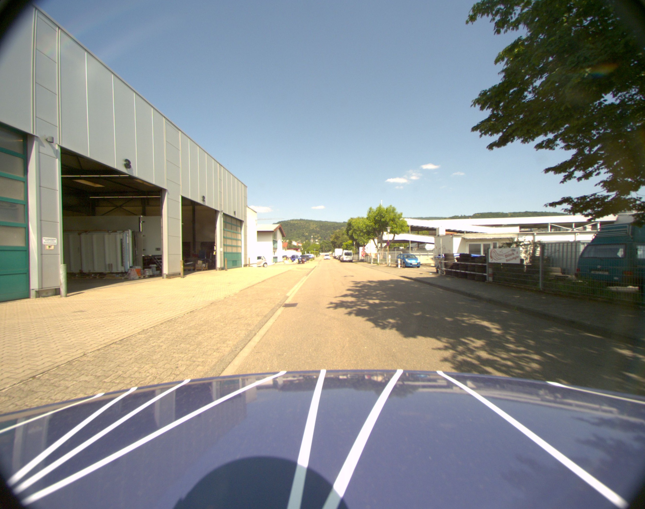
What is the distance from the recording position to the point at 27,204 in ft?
21.2

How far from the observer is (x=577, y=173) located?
706 centimetres

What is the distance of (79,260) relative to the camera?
12.2 metres

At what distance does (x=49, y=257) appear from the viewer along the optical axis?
22.6 feet

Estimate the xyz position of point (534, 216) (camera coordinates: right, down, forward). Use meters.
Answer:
(41.68, -8.05, 44.71)

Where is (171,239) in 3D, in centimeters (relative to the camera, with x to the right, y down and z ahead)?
(-824, -94, 1226)

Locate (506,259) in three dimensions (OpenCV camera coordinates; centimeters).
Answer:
(736, 9, 914)

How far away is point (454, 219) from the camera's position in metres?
47.0

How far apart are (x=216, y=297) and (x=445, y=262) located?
12.9 m

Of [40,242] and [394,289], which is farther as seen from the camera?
[394,289]

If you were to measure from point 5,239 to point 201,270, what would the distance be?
12.4m

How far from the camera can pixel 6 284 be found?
6.14 metres

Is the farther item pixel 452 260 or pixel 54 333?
pixel 452 260

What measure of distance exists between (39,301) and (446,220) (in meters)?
53.7

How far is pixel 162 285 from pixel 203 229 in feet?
50.1

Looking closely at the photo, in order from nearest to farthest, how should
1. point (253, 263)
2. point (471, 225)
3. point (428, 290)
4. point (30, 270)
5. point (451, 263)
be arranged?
point (30, 270) → point (428, 290) → point (451, 263) → point (253, 263) → point (471, 225)

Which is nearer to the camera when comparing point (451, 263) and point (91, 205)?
point (451, 263)

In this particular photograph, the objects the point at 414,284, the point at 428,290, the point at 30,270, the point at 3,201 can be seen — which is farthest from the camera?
the point at 414,284

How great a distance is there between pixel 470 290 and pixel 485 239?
15.3m

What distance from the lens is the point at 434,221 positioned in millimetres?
43598

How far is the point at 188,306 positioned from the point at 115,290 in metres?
4.62

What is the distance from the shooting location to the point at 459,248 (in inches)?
843

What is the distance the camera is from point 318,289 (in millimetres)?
11101
